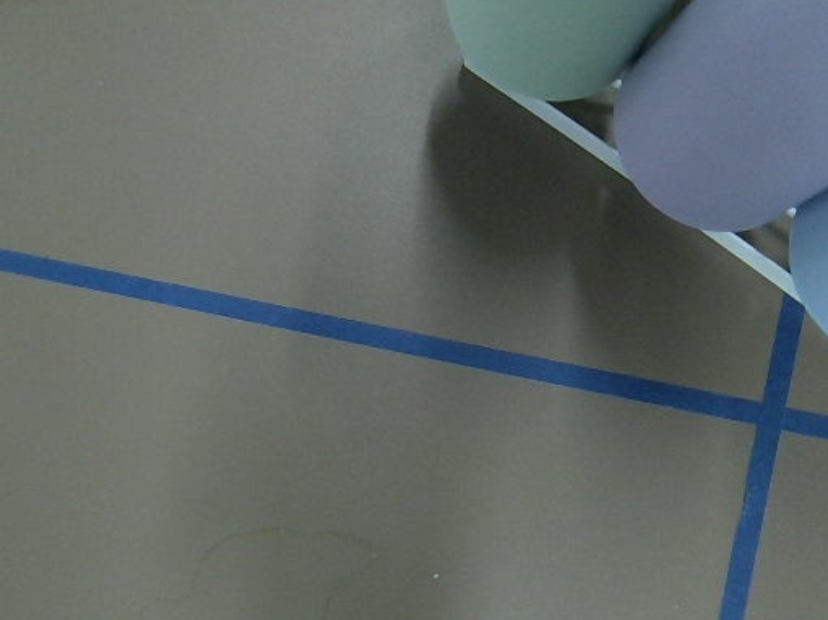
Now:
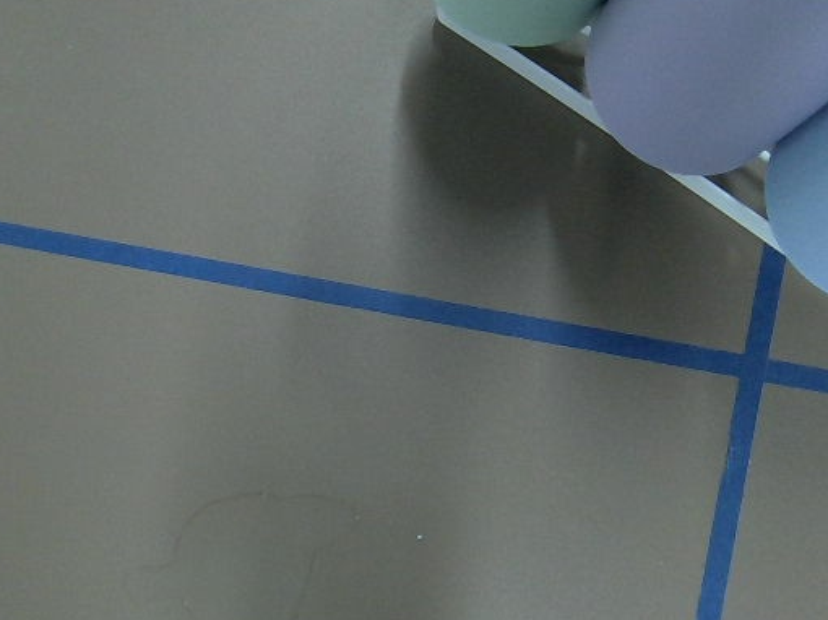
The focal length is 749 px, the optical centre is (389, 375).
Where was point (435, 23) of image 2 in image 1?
[463, 71]
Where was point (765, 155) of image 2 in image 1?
[792, 211]
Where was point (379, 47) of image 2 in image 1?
[405, 91]
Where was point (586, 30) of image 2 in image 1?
[617, 83]
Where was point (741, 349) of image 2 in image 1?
[759, 397]
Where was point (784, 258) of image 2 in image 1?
[803, 310]
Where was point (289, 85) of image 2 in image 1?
[316, 126]
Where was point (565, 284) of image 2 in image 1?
[586, 329]
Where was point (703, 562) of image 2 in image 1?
[718, 608]
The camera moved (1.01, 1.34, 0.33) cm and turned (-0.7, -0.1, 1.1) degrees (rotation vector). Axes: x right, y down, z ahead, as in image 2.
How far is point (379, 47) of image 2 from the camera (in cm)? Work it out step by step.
In image 1: (405, 91)
Lens distortion: small
Without the rotation = (405, 91) rotated by (0.7, 0.1, -1.1) degrees = (401, 80)
Parallax in y = 80 - 47 = 33 px
Pixels from centre = 80 - 375 = -295 px
Depth = (focal length · move down - pixels from centre · move ahead) / parallax = (749 · 1.34 - (-295) · 0.33) / 33 = (1003.66 - (-97.35)) / 33 = 1101.01 / 33 = 33.4 cm
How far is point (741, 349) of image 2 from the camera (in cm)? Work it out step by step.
In image 1: (759, 397)
Lens distortion: small
Without the rotation = (759, 397) rotated by (0.7, 0.1, -1.1) degrees = (761, 381)
Parallax in y = 381 - 349 = 32 px
Pixels from centre = 381 - 375 = 6 px
Depth = (focal length · move down - pixels from centre · move ahead) / parallax = (749 · 1.34 - 6 · 0.33) / 32 = (1003.66 - 1.98) / 32 = 1001.68 / 32 = 31.3 cm
